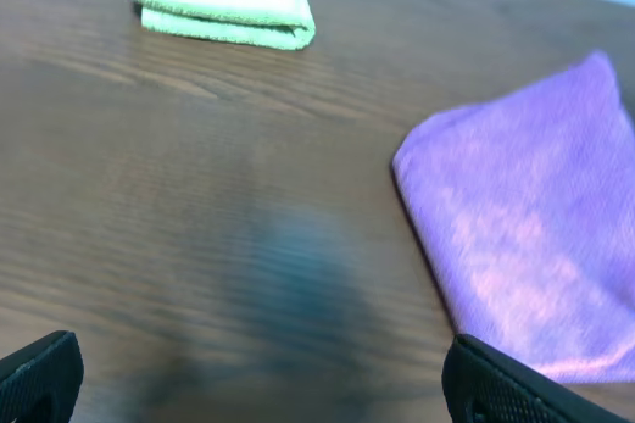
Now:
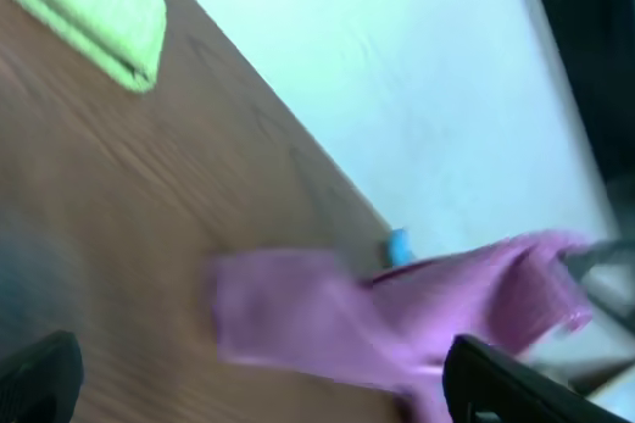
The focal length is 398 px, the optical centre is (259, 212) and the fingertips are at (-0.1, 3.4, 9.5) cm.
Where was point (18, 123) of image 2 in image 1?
[225, 125]
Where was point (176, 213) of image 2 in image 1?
[394, 136]
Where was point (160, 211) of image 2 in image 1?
[377, 141]
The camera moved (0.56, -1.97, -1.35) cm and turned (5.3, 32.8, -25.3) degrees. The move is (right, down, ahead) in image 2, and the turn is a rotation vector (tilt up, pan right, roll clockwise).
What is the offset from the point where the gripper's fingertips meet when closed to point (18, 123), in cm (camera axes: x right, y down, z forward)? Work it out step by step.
Same point in image 1: (225, 125)
Lens distortion: small
Corrected for the turn = (225, 125) rotated by (-5.3, -32.8, 25.3) degrees = (11, 84)
Parallax in y = 84 − 123 = -39 px
Pixels from centre = 84 − 212 = -128 px
Depth = (focal length × move down − pixels from centre × move ahead) / parallax = (398 × (-1.97) − (-128) × (-1.35)) / (-39) = (-784.06 − 172.8) / (-39) = -956.86 / (-39) = 24.5 cm
Right of the camera ≈ -15.0 cm
Down from the camera ≈ -5.6 cm
Offset = (right, down, depth) − fingertips = (-15.0, -5.6, 24.5) − (-0.1, 3.4, 9.5) = (-14.9, -9.0, 15.0) cm
Would closing now pinch that exact spot? no
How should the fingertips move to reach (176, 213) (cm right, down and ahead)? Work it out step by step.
Same point in image 1: (394, 136)
Lens distortion: small
Corrected for the turn = (394, 136) rotated by (-5.3, -32.8, 25.3) degrees = (177, 188)
Parallax in y = 188 − 213 = -25 px
Pixels from centre = 188 − 212 = -24 px
Depth = (focal length × move down − pixels from centre × move ahead) / parallax = (398 × (-1.97) − (-24) × (-1.35)) / (-25) = (-784.06 − 32.4) / (-25) = -816.46 / (-25) = 32.7 cm
Right of the camera = (x − centre x) × depth / focal length = (176 − 259) × 32.7 / 398 = -6.8 cm
Down from the camera = (y − centre y) × depth / focal length = (213 − 212) × 32.7 / 398 = 0.1 cm
Offset = (right, down, depth) − fingertips = (-6.8, 0.1, 32.7) − (-0.1, 3.4, 9.5) = (-6.7, -3.3, 23.2) cm
Would closing now pinch that exact spot? no
